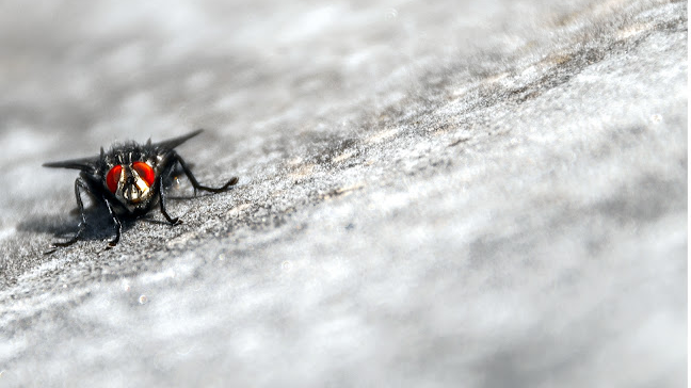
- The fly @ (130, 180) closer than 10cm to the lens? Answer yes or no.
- Yes.
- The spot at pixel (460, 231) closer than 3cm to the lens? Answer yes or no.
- No.
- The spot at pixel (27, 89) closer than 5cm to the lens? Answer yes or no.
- No.
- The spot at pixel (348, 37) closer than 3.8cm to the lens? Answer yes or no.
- No.
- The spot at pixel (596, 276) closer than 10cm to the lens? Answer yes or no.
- Yes.
